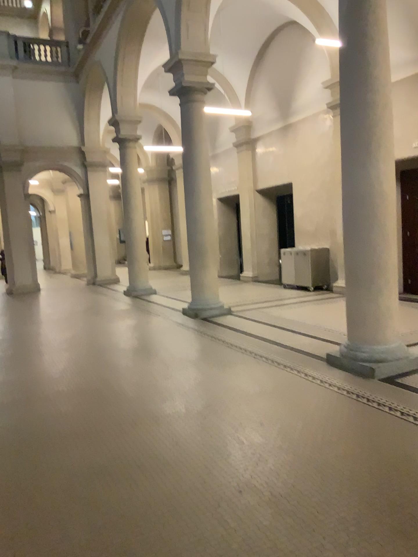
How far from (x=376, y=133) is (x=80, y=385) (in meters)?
4.00

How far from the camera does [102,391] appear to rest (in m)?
4.61

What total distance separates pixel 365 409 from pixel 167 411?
1.68 m

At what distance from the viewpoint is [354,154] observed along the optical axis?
472cm

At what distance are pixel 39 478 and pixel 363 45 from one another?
4.75 m

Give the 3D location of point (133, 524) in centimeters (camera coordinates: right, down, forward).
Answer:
(-41, 137, 252)

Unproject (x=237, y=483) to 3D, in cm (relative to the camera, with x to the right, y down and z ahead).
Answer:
(18, 130, 286)

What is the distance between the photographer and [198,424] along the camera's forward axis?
3746mm

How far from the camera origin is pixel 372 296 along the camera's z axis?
15.9 ft

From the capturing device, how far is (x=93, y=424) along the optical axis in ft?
12.7

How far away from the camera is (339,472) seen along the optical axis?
9.57 ft

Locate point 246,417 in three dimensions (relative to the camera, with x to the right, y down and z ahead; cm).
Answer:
(31, 120, 383)

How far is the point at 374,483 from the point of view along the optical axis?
278 cm

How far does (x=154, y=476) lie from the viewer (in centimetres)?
299

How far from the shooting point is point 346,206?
483 centimetres

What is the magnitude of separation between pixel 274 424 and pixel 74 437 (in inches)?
62.4

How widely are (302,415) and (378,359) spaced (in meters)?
1.37
